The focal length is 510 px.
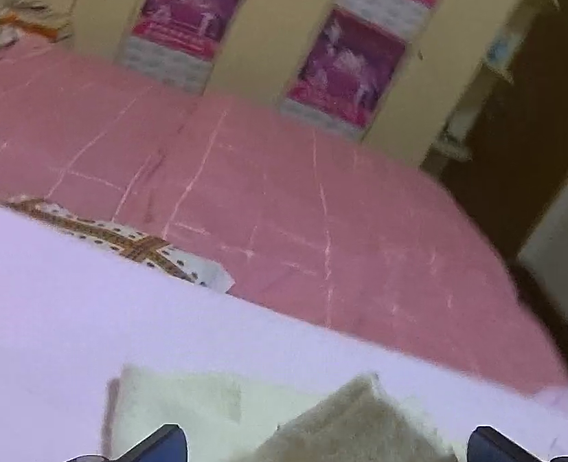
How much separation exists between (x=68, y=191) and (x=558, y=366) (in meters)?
1.005

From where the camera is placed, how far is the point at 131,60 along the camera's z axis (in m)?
2.002

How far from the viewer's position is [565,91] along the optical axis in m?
2.552

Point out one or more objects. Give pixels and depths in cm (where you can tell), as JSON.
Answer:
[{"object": "pink bedspread", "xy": [225, 177], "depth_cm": 98.0}, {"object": "small cream cloth", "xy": [205, 418]}, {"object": "patterned cloth", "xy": [122, 240]}]

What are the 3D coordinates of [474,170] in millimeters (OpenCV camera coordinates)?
(1059, -366, 2768)

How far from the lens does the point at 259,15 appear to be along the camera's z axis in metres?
1.966

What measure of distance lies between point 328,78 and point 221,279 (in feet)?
5.363

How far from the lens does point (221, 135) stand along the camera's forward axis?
46.66 inches

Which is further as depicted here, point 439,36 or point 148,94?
point 439,36

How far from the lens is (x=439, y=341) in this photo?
80.6 centimetres

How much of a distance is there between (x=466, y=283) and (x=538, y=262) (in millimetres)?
2244

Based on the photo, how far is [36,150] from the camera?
846 mm

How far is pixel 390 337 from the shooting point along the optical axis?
0.747m

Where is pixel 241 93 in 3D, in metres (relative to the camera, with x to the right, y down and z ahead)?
(-0.182, -0.580, 2.111)

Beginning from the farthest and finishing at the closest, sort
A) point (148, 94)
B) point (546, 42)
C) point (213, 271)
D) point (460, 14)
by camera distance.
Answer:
point (546, 42), point (460, 14), point (148, 94), point (213, 271)

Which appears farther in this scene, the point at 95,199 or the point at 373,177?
the point at 373,177

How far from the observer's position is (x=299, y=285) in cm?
75.4

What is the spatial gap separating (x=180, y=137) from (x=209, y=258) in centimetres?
51.0
